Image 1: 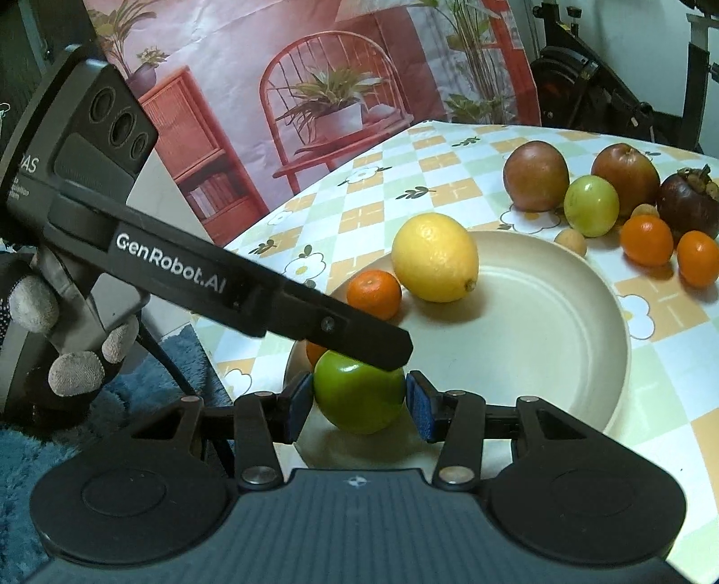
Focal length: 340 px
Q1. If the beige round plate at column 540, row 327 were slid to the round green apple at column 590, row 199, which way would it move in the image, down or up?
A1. Up

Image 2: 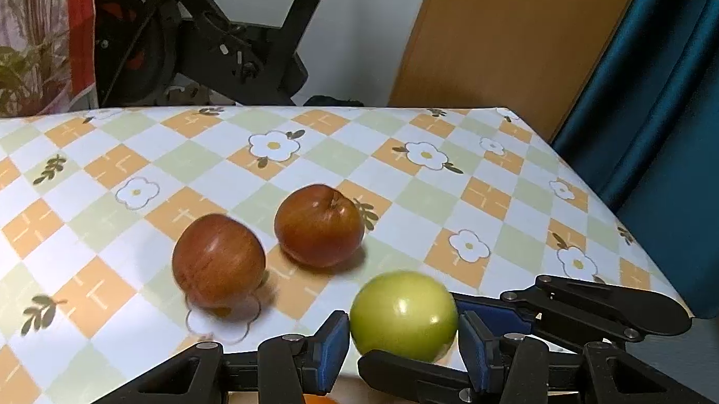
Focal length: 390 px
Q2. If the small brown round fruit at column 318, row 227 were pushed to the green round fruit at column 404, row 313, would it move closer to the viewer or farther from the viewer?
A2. Closer

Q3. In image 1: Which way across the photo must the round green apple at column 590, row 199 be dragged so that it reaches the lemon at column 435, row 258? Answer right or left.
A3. Left

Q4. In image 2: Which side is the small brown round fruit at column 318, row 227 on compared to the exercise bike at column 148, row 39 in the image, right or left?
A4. Right

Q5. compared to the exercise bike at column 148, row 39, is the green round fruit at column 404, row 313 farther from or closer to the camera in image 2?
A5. Closer

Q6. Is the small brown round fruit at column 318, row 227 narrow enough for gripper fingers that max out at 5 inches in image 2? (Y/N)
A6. Y

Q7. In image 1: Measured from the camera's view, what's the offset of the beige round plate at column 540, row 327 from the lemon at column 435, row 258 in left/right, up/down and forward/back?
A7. Right 2.4 inches, then down 1.6 inches, then back 0.6 inches

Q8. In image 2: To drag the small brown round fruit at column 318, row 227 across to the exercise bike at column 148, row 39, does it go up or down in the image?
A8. Up

